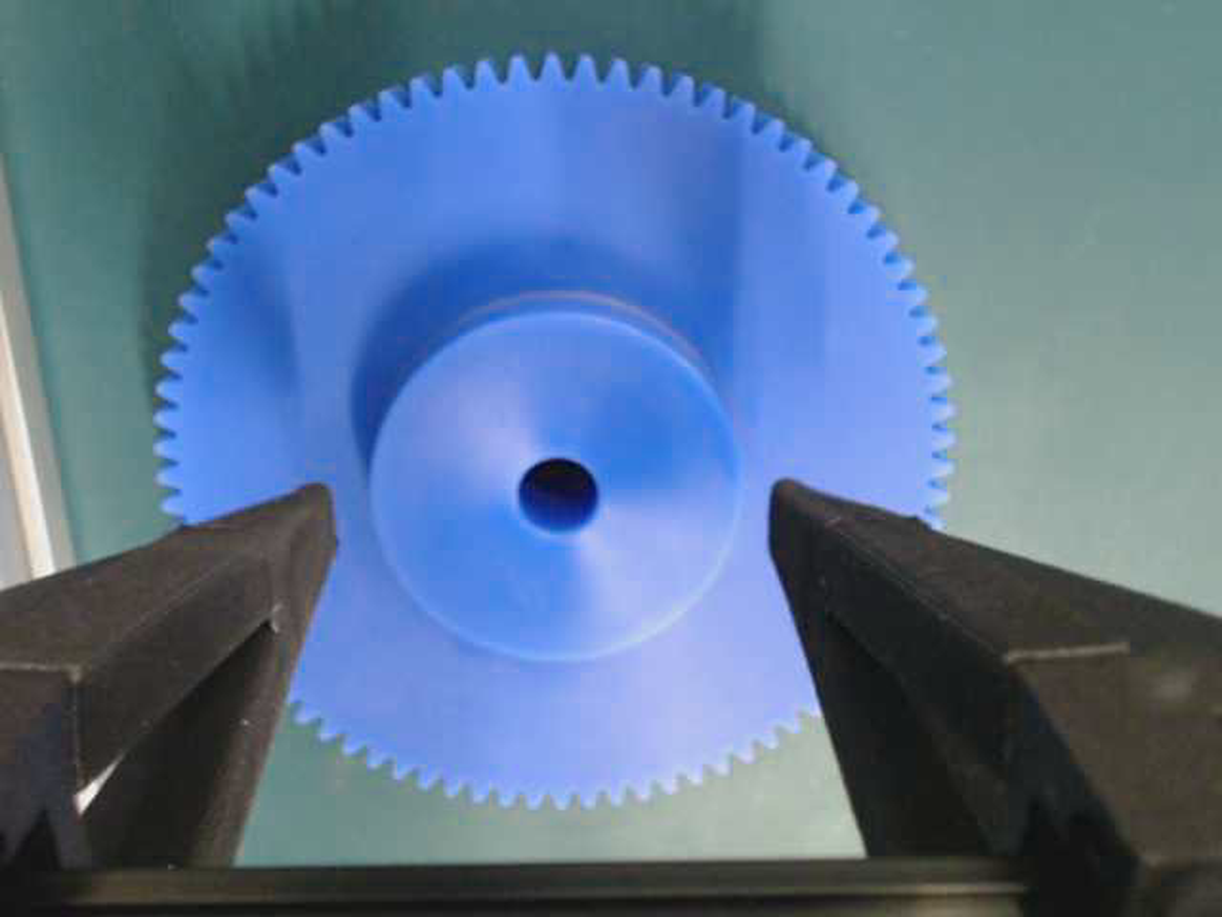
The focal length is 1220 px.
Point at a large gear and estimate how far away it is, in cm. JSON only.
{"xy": [554, 249], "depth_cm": 18.4}
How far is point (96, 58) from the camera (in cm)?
18.5
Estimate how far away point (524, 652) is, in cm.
19.4
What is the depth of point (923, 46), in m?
0.19
